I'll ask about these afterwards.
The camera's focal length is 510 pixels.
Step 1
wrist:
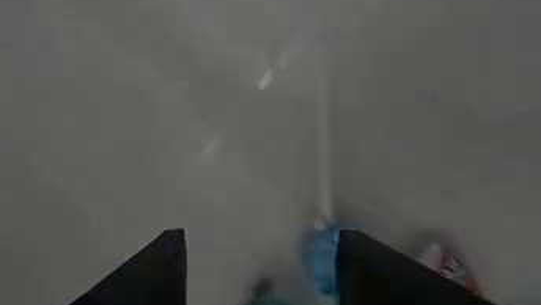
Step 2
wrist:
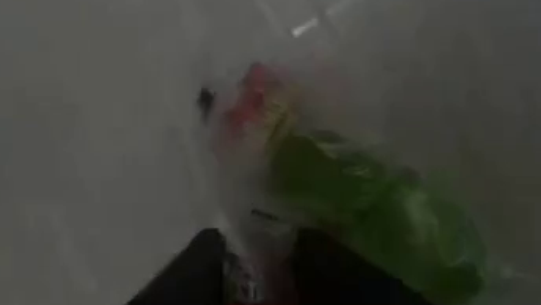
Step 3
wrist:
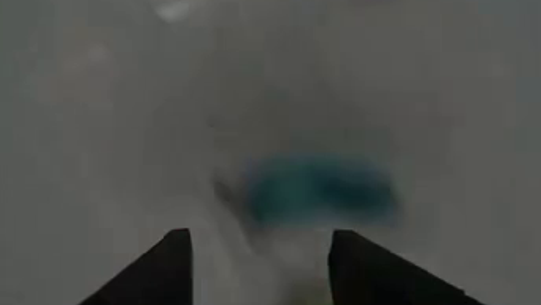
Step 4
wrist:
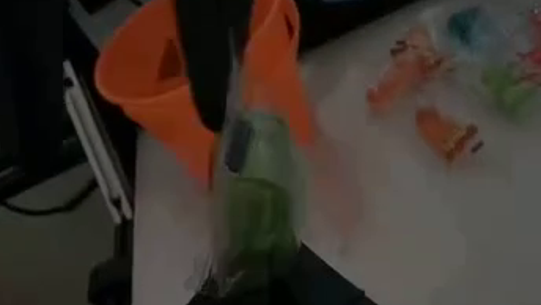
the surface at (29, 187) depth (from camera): 54.2 centimeters.
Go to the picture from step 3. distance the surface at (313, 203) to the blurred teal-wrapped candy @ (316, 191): 0.4 centimeters.
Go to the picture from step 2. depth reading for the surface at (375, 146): 9.6 centimeters.
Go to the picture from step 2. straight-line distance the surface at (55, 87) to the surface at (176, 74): 3.2 centimeters.
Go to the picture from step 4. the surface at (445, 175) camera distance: 33.7 centimeters.
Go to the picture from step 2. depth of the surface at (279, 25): 10.0 centimeters.
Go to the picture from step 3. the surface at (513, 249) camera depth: 16.2 centimeters.
